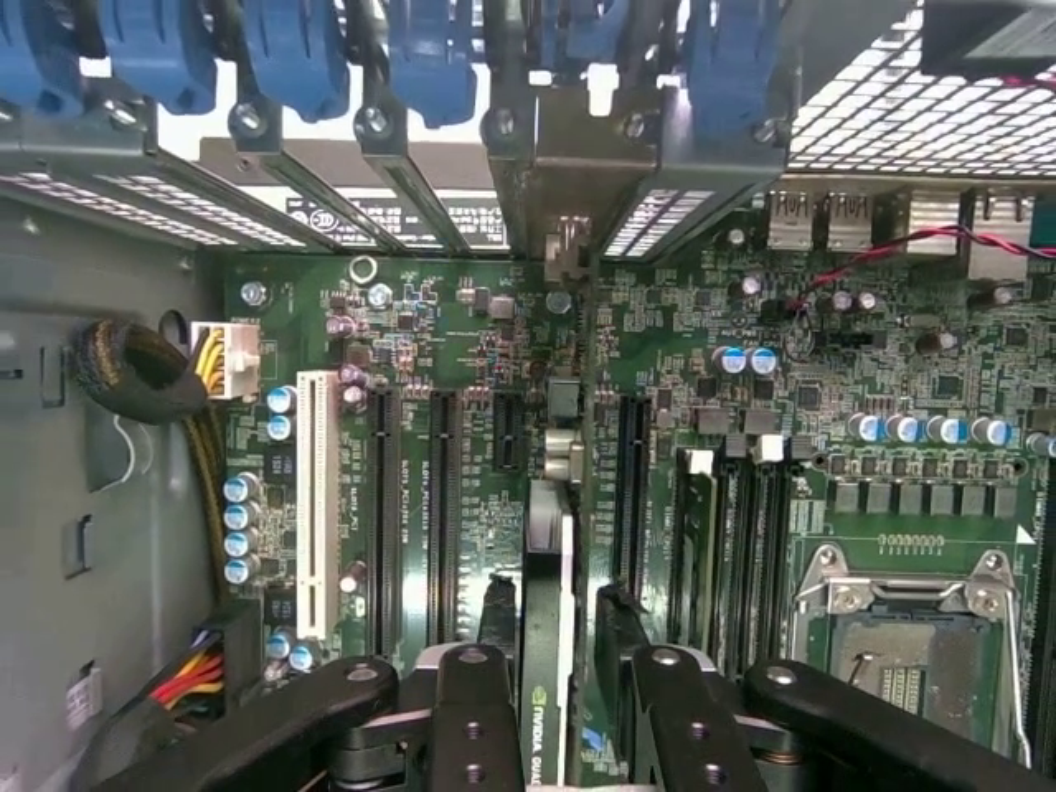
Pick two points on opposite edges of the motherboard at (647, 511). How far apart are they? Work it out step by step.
Physical size ~ 26.9 cm
Endpoints: (228, 527), (1043, 497)
Size in the image = sqrt((1043 - 228)**2 + (527 - 497)**2) = 816 px
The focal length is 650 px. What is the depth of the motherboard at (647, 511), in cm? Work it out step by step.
Depth = focal length * physical size / size in the image = 650 * 26.9 / 816 = 21.4 cm
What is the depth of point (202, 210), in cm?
15.0
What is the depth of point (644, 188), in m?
0.116
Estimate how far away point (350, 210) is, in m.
0.150
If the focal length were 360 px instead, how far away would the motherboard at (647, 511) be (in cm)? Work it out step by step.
Depth = focal length * physical size / size in the image = 360 * 26.9 / 816 = 11.9 cm
